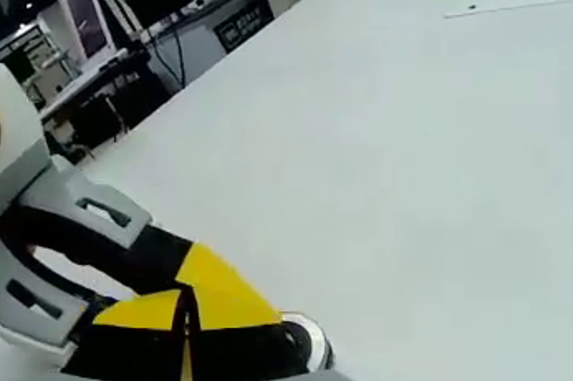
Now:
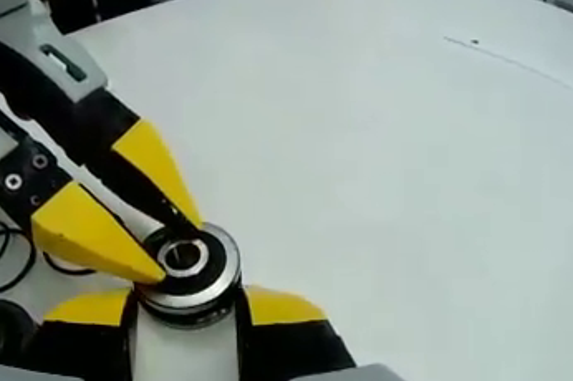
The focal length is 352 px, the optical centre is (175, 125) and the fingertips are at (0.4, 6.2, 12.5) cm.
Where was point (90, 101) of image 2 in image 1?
[141, 243]
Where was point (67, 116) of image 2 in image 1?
[123, 262]
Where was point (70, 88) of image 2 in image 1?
[118, 235]
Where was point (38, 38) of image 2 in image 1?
[73, 193]
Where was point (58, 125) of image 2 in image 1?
[118, 269]
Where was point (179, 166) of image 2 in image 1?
[241, 271]
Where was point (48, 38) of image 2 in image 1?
[82, 191]
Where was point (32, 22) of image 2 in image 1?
[61, 179]
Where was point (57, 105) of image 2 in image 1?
[111, 254]
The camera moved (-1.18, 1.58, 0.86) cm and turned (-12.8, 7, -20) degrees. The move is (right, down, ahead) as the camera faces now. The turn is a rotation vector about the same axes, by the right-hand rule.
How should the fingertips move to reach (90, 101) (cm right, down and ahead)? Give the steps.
Same point in image 1: (141, 243)
Lens distortion: too large to triangulate
Depth by eye: about 13.5 cm
Right of the camera = (x - centre x) * depth / focal length = (90 - 175) * 13.5 / 352 = -3.3 cm
Down from the camera = (y - centre y) * depth / focal length = (101 - 125) * 13.5 / 352 = -0.9 cm
From the fingertips = (right, down, depth) - fingertips = (-3.3, -0.9, 13.5) - (0.4, 6.2, 12.5) = (-3.7, -7.1, 1.0) cm
If I closed now, would that point be between the fingertips? no
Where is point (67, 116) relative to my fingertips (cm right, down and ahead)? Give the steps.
Same point in image 1: (123, 262)
Lens distortion: too large to triangulate
Depth by eye: about 13.3 cm
Right of the camera = (x - centre x) * depth / focal length = (67 - 175) * 13.3 / 352 = -4.1 cm
Down from the camera = (y - centre y) * depth / focal length = (116 - 125) * 13.3 / 352 = -0.3 cm
From the fingertips = (right, down, depth) - fingertips = (-4.1, -0.3, 13.3) - (0.4, 6.2, 12.5) = (-4.5, -6.5, 0.8) cm
If I closed now, would that point be between the fingertips? no
